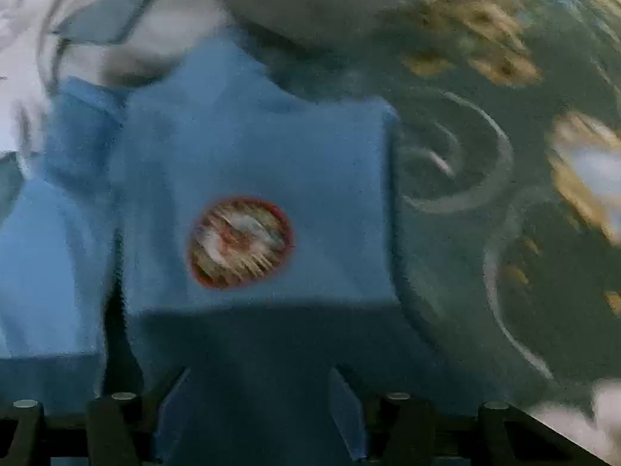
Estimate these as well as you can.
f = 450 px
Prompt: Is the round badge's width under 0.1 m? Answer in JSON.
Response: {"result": true}

